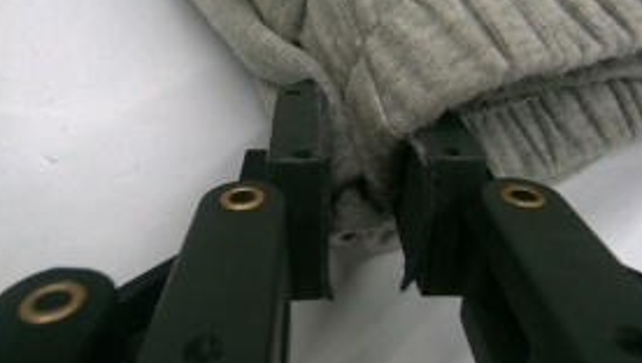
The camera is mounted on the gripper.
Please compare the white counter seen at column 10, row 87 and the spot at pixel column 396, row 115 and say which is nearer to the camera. The spot at pixel column 396, row 115
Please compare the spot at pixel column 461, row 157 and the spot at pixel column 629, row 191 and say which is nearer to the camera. The spot at pixel column 461, row 157
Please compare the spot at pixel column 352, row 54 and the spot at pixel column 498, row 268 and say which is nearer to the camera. The spot at pixel column 498, row 268
